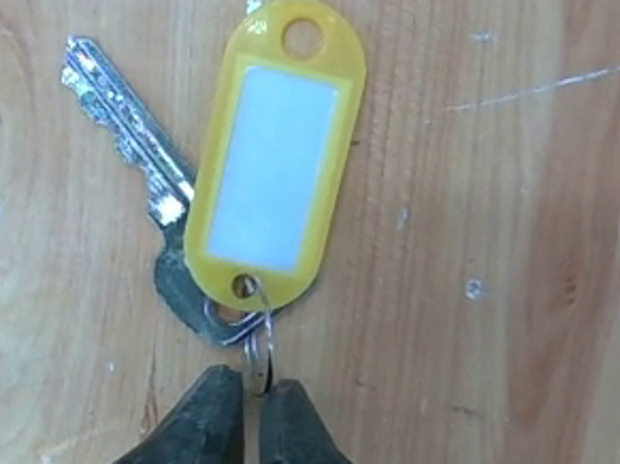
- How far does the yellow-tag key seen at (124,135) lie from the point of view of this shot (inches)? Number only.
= 5.6
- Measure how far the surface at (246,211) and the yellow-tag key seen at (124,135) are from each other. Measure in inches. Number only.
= 0.9
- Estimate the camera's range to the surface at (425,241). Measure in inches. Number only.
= 5.8
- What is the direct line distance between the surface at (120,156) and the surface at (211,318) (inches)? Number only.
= 1.2
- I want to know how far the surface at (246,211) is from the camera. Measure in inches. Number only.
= 5.6
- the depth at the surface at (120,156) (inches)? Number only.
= 5.7
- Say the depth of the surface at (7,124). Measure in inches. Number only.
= 5.6
